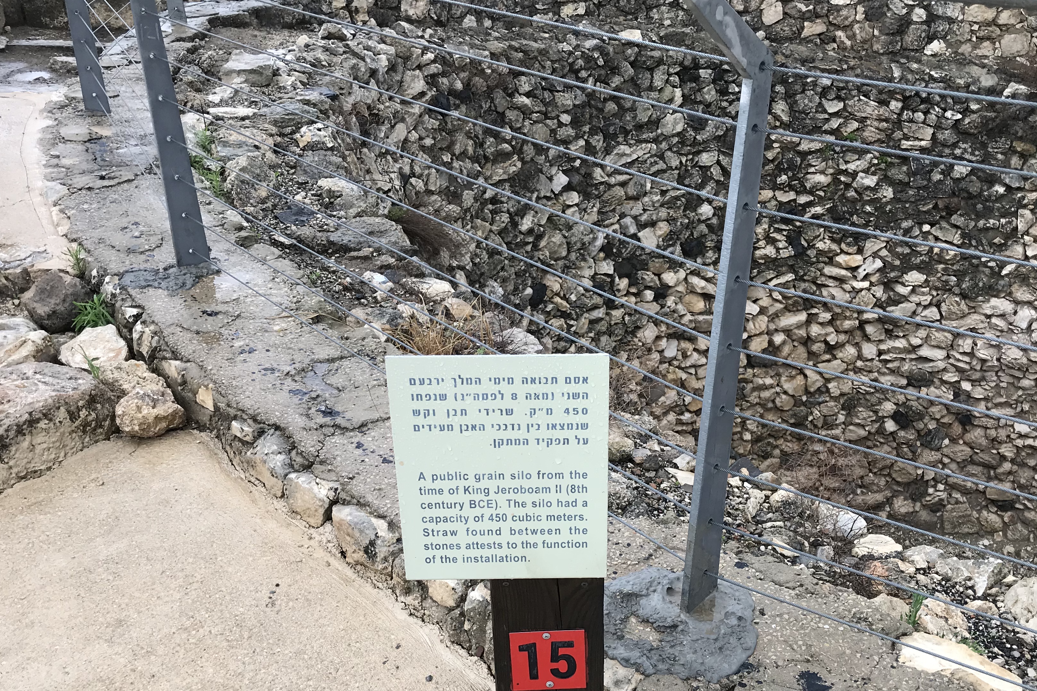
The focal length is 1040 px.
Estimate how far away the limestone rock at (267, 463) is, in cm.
228.0
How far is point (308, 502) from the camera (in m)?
2.10
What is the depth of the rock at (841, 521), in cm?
209.0
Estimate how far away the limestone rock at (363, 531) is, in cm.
207.1
